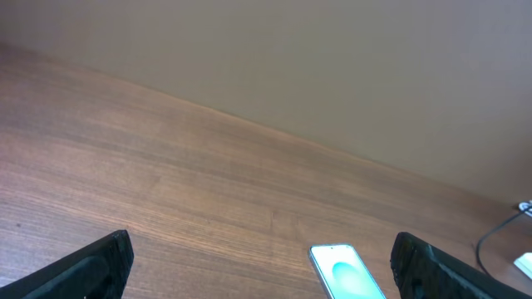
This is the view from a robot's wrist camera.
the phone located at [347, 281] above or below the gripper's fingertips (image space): Below.
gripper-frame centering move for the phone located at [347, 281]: 3.8 inches right and 8.1 inches down.
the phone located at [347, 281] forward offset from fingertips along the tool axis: 5.7 inches.
